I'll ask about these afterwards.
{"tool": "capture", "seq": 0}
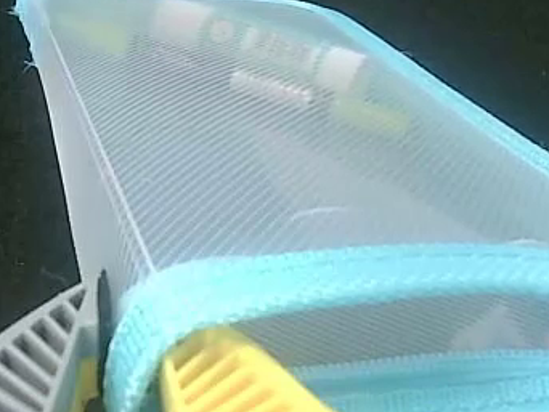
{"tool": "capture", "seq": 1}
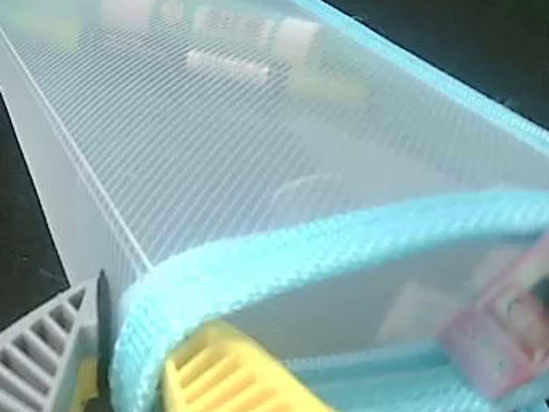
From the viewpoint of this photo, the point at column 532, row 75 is 36 cm away.
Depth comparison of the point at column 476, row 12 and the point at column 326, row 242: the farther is the point at column 476, row 12.
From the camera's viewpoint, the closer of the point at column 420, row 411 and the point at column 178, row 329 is the point at column 178, row 329.
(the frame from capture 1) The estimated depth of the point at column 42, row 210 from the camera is 29 cm.
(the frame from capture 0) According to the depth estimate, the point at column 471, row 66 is 36 cm from the camera.
